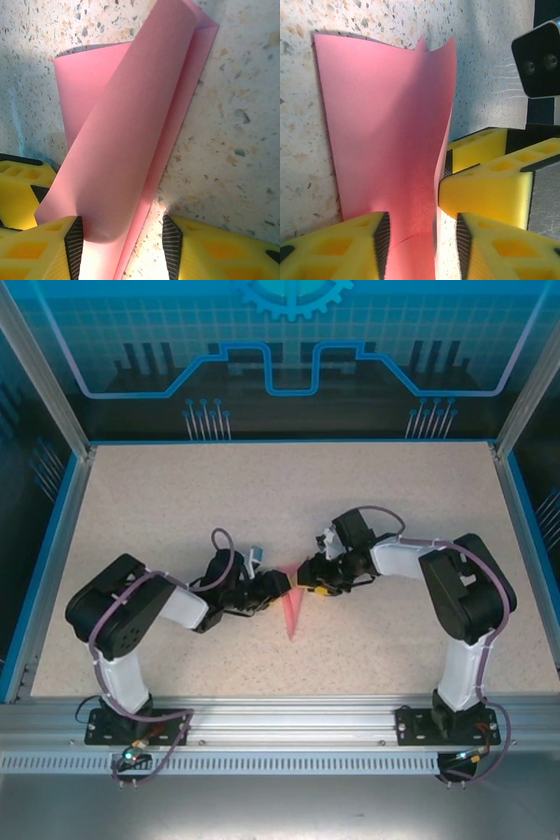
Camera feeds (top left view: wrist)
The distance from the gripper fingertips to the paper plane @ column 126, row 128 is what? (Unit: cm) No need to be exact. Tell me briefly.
The distance separating the paper plane @ column 126, row 128 from the fingertips is 4 cm.
